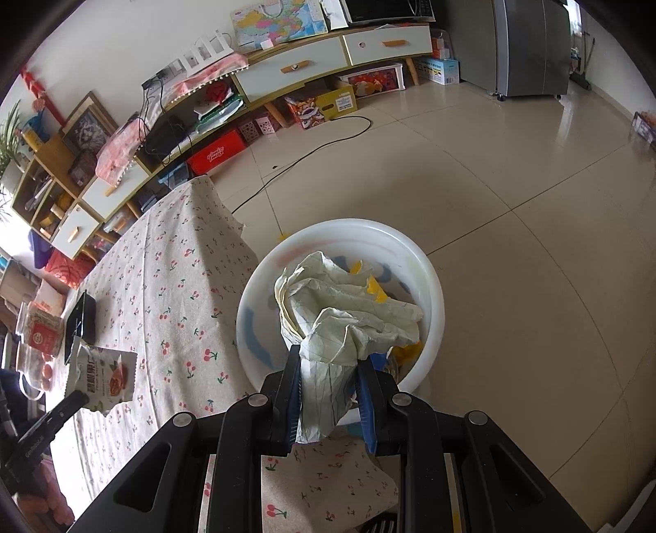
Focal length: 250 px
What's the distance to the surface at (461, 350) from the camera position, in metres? The depth is 0.441 metres.
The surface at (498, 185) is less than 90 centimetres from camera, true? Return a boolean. true
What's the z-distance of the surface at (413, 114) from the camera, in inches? Somewhere near 32.7 inches.
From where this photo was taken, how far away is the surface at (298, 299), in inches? It's about 5.0 inches away.
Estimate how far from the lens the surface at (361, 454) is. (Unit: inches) That's 11.3 inches.
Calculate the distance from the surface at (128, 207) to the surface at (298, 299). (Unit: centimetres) Best guess: 136.4 centimetres.
